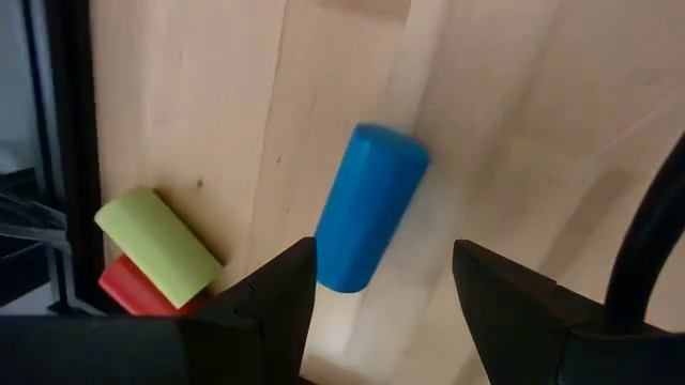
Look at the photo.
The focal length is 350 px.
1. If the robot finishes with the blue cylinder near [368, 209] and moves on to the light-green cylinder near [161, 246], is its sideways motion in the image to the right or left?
left
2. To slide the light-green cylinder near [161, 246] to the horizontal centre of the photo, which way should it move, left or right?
right
